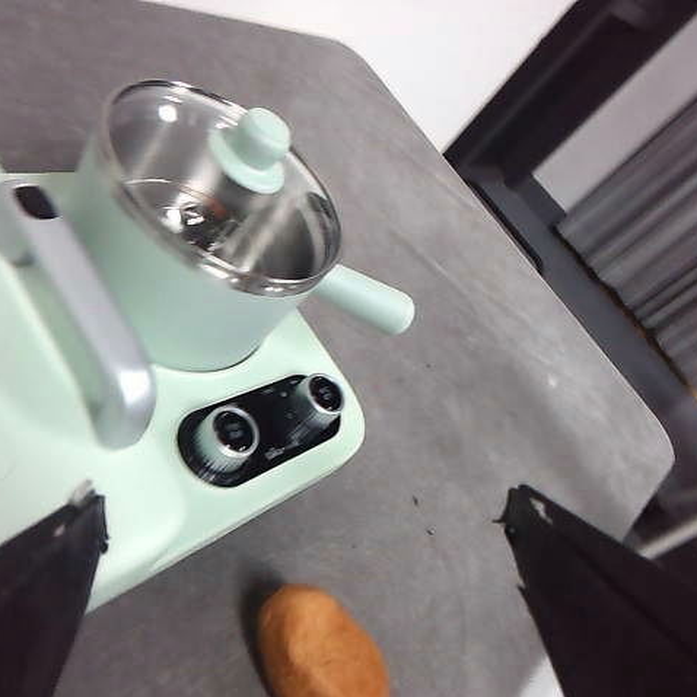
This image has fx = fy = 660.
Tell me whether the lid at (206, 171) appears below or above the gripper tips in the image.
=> Above.
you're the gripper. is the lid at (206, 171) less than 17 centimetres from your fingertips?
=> No.
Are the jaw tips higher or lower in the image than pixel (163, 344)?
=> Lower.
